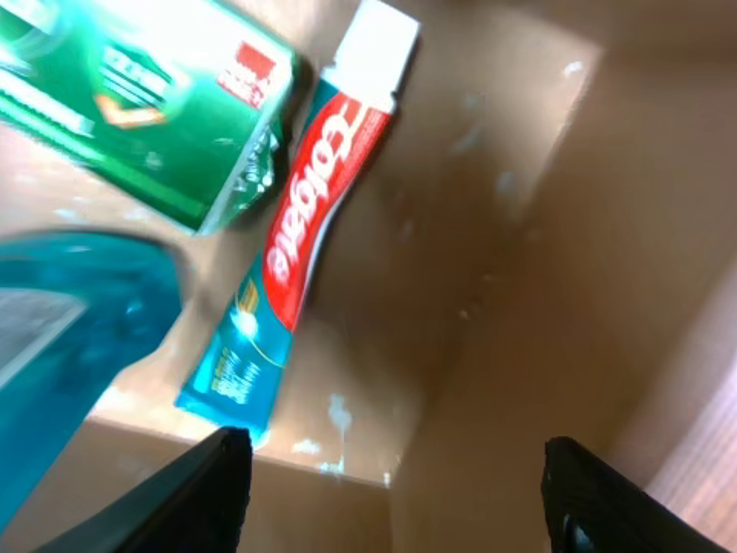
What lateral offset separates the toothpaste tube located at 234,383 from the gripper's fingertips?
2.1in left
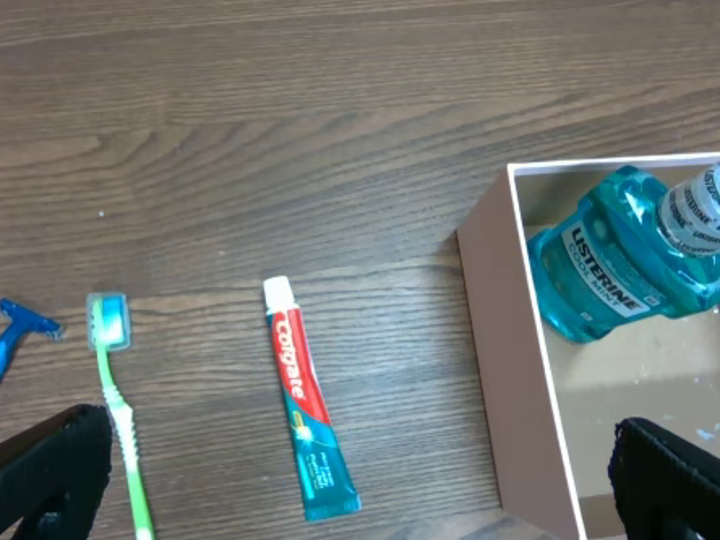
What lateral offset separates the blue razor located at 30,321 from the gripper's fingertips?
7.9in left
